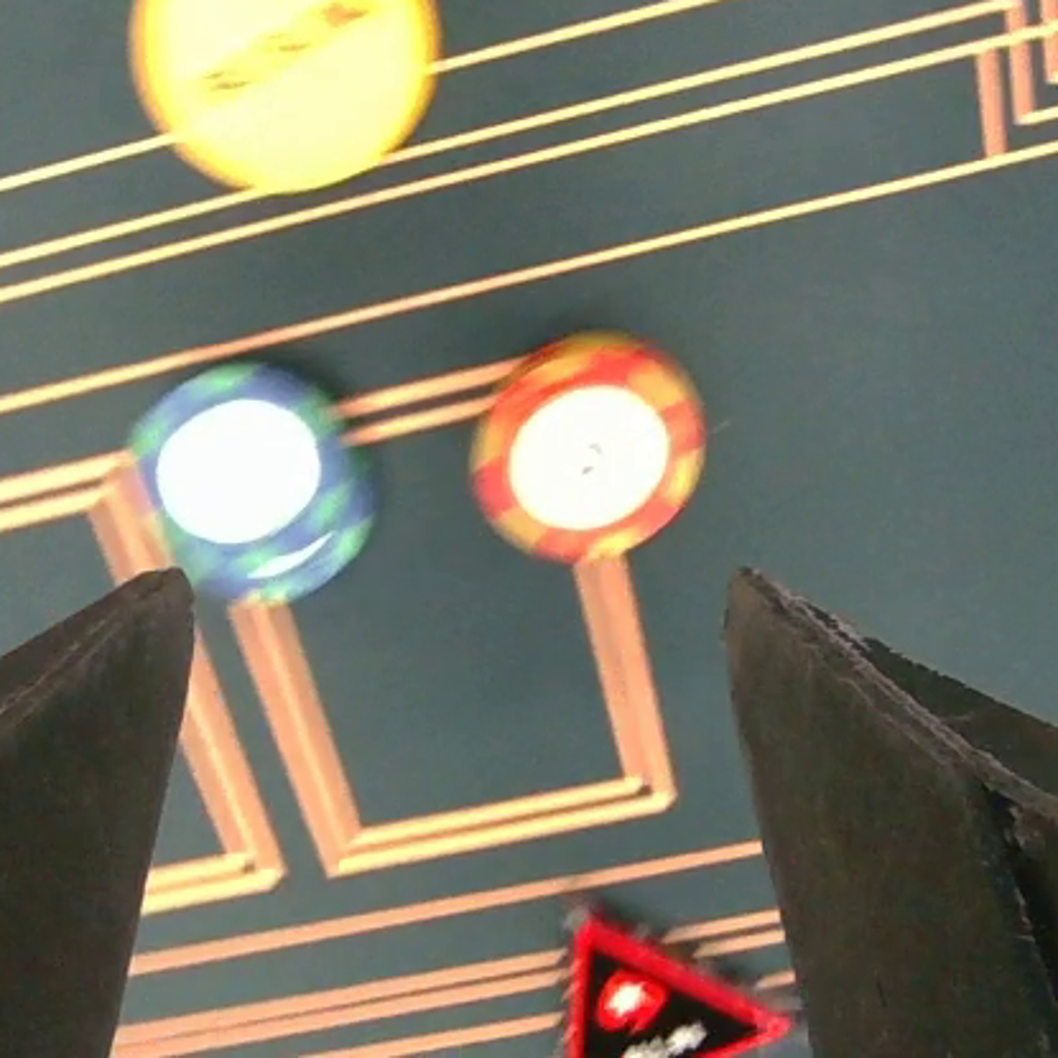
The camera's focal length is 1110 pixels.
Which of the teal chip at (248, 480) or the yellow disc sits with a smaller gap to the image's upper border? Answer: the yellow disc
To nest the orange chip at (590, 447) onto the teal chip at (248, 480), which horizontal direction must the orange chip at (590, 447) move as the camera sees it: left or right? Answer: left
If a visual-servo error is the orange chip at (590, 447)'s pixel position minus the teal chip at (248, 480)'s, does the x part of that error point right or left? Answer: right
